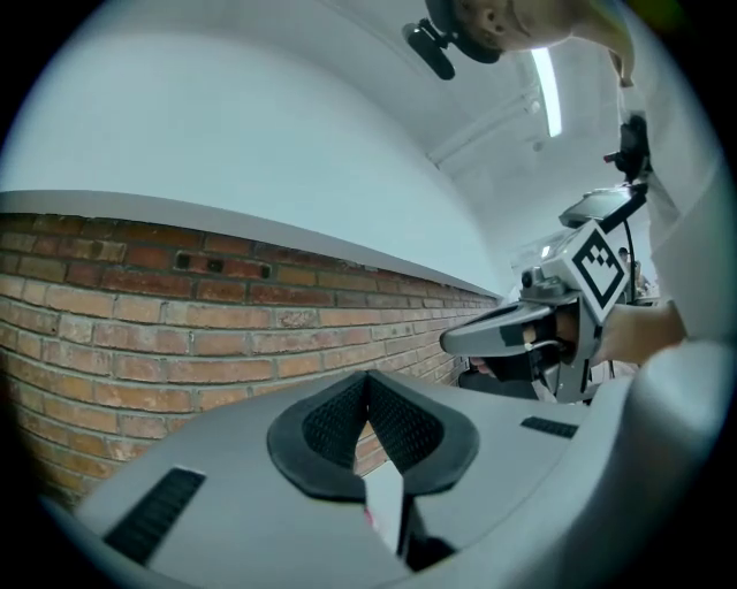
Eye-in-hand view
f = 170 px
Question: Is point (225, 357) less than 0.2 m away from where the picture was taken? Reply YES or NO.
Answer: NO.

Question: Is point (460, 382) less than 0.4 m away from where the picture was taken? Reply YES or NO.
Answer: NO.

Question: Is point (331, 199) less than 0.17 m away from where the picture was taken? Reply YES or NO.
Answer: NO.

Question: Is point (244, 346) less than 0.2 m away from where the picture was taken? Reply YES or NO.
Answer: NO.

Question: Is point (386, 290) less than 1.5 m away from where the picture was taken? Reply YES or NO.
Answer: YES.

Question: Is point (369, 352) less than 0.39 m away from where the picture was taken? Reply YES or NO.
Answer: NO.

